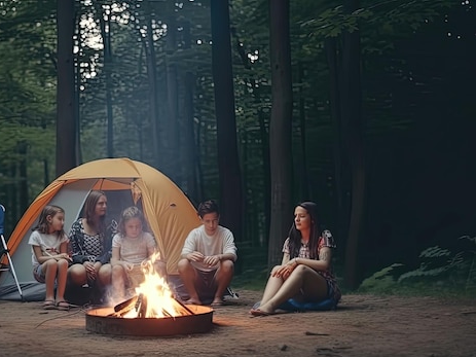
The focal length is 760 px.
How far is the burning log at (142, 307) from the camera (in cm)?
549.8
